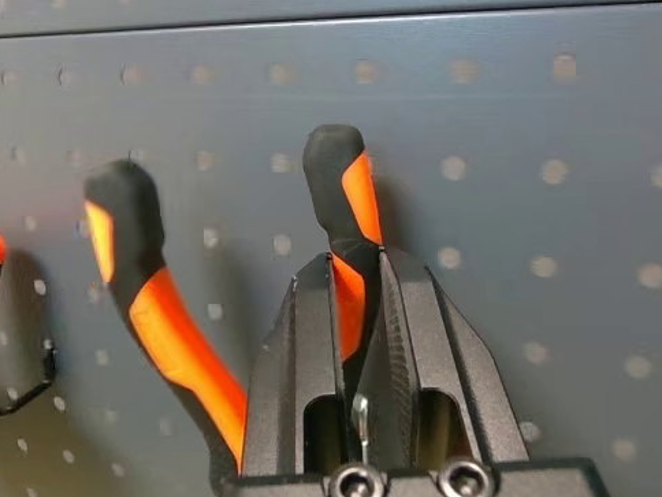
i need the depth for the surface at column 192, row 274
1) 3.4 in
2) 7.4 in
2
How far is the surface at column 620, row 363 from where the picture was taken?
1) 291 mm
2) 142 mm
2
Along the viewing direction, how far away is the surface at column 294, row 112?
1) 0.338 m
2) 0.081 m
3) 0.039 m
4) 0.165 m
4
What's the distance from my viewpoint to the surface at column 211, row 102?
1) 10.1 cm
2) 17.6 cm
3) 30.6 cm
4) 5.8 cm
2
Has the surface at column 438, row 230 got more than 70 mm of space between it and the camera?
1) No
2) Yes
2
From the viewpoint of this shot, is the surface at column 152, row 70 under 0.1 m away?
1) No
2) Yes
1
